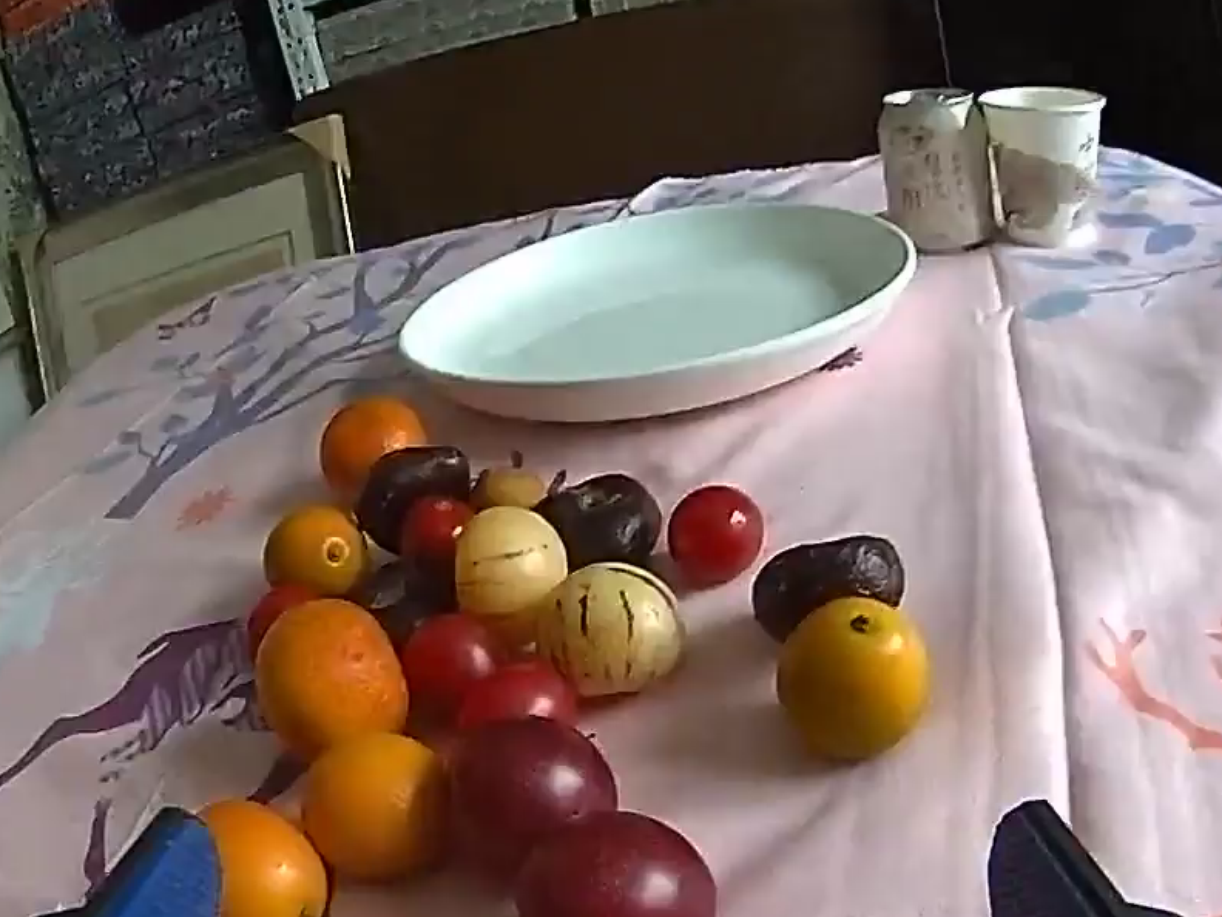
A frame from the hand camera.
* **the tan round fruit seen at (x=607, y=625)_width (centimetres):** 4
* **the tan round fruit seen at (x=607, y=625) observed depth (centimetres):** 24
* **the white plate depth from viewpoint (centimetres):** 49
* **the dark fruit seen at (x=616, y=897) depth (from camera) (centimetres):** 16
